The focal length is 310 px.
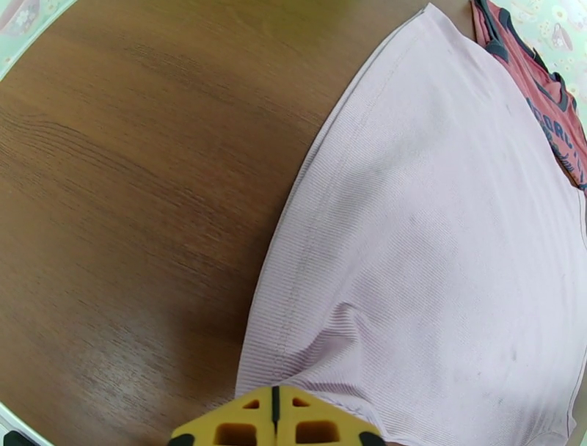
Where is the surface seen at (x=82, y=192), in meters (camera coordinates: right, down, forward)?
(-0.100, -0.020, 0.132)

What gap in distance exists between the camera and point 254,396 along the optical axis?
0.074m

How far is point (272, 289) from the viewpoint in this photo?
0.141 meters

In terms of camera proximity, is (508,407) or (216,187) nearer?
(216,187)

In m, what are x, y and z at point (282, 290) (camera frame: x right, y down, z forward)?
(0.002, 0.027, 0.142)

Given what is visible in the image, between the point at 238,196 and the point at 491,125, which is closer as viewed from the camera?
the point at 238,196

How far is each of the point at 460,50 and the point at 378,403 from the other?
1.015 feet

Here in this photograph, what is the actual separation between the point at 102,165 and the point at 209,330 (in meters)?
0.099

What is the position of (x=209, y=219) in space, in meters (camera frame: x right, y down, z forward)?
(-0.033, -0.005, 0.146)

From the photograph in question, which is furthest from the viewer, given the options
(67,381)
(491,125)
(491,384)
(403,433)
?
(491,125)

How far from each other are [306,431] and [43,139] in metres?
0.186

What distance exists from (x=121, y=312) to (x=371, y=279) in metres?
0.127

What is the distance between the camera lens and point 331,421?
2.39 inches

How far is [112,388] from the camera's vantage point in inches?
4.79

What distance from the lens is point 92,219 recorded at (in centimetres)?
13.2

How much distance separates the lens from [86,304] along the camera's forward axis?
0.126 m

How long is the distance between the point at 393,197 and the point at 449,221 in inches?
1.86

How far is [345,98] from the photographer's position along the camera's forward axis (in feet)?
0.569

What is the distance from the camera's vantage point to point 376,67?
7.27 inches

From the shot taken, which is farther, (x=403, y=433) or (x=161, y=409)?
(x=403, y=433)

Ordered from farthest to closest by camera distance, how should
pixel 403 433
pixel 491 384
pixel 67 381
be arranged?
pixel 491 384 > pixel 403 433 > pixel 67 381

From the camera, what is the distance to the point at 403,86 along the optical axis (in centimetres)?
18.7
